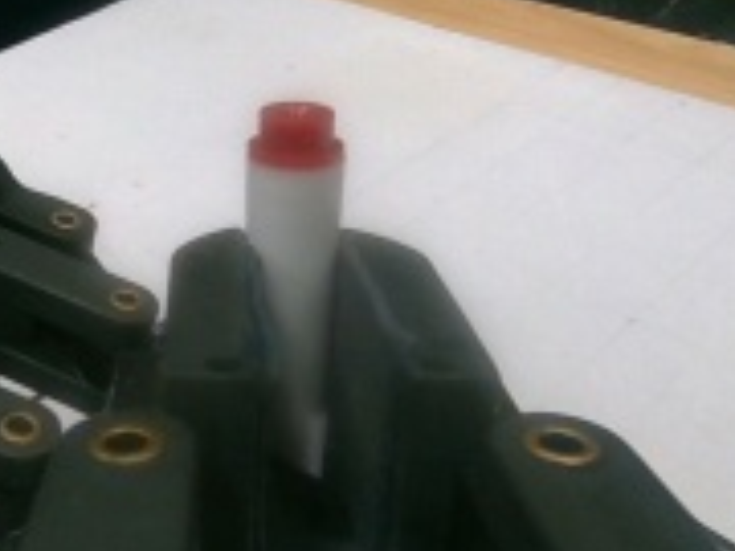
Operator: Point (663, 136) or point (38, 348): which one is farther away from the camera? Answer in JSON.
Robot: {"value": "point (663, 136)"}
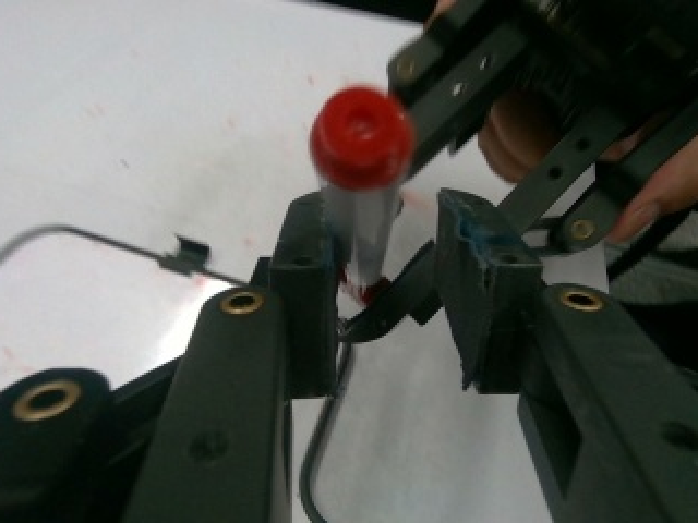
Operator: Point (618, 120) or point (402, 236): which one is farther away from the camera? Answer in JSON.
Robot: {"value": "point (402, 236)"}
